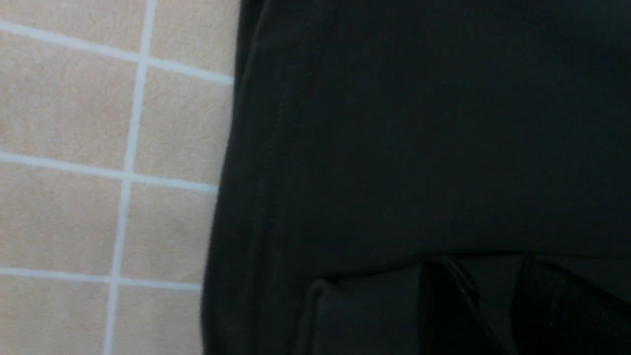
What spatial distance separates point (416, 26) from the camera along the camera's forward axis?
0.527ft

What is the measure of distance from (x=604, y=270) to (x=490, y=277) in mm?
63

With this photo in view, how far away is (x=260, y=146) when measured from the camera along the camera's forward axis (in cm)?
15.6

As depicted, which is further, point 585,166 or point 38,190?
point 585,166

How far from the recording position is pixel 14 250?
14.5 centimetres

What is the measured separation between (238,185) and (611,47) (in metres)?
0.158

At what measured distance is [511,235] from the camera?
19.5cm

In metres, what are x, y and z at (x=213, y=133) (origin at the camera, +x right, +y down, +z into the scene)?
(-0.035, -0.017, 0.152)

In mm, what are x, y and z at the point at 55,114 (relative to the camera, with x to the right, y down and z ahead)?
(-80, -21, 136)

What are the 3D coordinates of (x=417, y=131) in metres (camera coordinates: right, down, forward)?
(0.039, -0.020, 0.171)

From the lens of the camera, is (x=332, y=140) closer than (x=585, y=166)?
Yes

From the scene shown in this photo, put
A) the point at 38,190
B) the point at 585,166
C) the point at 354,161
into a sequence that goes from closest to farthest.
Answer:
the point at 38,190 → the point at 354,161 → the point at 585,166

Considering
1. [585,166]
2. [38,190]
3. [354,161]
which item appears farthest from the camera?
[585,166]

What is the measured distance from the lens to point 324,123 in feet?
0.527

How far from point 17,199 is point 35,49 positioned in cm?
4.7

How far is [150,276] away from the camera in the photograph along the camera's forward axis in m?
0.161

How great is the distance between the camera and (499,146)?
0.181 metres

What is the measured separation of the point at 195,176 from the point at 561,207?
15.6cm

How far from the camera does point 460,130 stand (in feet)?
0.575

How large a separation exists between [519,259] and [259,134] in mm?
130

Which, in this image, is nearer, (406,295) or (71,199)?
(71,199)

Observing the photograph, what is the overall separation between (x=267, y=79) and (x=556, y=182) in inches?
5.20

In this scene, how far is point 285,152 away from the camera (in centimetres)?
15.9
